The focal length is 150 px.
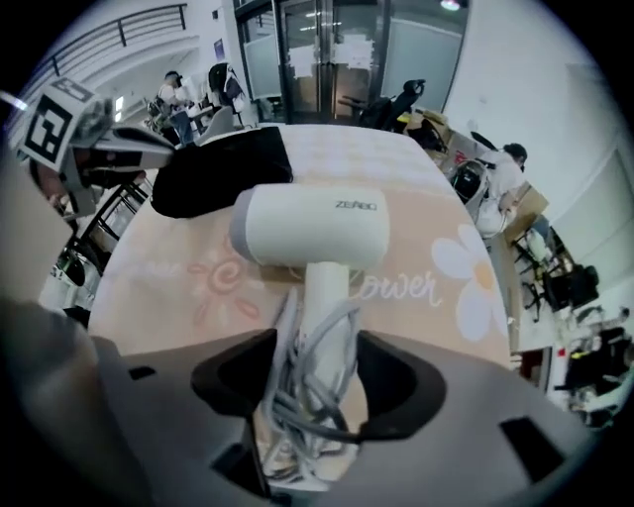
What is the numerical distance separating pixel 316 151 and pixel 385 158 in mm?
147

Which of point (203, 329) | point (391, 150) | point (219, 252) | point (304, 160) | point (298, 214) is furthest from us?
point (391, 150)

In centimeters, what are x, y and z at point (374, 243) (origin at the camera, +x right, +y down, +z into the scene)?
(4.0, -1.0, 10.2)

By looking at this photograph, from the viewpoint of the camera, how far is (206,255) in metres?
0.16

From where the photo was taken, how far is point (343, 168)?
24.1 cm

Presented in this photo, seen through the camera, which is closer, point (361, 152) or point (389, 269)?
point (389, 269)

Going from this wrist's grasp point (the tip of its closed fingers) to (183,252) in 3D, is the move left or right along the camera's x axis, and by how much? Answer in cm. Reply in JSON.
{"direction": "left", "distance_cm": 17.4}

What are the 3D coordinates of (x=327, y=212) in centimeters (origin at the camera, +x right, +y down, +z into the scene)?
(0.6, -2.9, 9.6)

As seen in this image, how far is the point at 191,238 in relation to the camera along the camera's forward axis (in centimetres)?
17.3

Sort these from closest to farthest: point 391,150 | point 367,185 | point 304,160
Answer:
point 367,185, point 304,160, point 391,150

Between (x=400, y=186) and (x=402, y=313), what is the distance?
8.03 inches

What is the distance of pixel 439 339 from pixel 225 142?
1.968 ft

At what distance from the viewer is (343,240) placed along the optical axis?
9.7 cm

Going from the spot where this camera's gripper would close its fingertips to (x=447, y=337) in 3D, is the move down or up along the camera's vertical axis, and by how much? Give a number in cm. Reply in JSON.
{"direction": "down", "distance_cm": 2.8}

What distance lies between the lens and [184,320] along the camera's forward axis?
120 mm

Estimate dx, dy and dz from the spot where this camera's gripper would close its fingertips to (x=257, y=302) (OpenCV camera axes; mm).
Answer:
(-51, -10, 27)

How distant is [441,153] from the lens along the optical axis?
39.73 inches

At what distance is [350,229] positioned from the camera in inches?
3.78

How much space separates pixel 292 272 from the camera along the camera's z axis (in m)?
0.15

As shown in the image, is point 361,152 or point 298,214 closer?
point 298,214

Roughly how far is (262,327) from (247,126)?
3.85 metres

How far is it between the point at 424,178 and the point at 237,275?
35.2cm

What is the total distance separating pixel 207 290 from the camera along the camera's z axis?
13.7 centimetres

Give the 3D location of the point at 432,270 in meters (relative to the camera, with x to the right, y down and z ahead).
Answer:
(0.130, 0.016, 0.148)

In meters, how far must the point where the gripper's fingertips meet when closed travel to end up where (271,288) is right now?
0.06

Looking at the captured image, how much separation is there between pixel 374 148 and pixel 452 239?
26.7 cm
